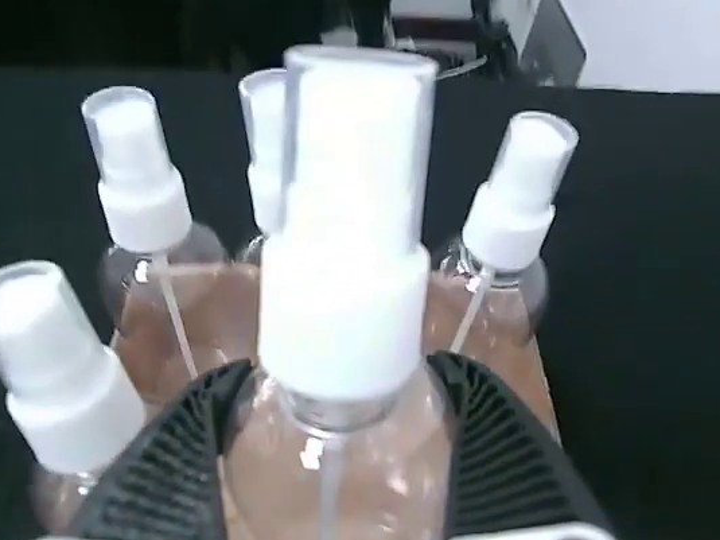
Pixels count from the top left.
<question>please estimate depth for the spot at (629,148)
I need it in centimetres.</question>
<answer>34.9 cm</answer>
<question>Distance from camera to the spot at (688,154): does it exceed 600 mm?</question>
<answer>No</answer>
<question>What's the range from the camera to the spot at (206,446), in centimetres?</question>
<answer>9.9 cm</answer>
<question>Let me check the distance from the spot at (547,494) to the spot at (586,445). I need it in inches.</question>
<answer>7.2 in</answer>
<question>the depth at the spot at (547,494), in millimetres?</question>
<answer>85 mm</answer>
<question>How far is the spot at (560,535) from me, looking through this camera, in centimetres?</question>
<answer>7.8 cm</answer>
